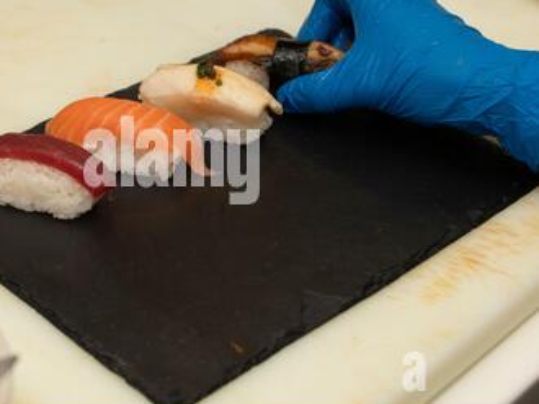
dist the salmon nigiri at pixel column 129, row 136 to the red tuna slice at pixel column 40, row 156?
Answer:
1.9 inches
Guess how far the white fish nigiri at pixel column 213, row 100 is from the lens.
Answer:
32.9 inches
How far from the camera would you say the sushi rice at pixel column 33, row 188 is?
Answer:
31.1 inches
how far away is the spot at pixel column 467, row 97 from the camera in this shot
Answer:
33.2 inches
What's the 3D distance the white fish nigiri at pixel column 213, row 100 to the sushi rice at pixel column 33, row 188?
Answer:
3.9 inches
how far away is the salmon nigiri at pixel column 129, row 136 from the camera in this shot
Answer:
32.0 inches
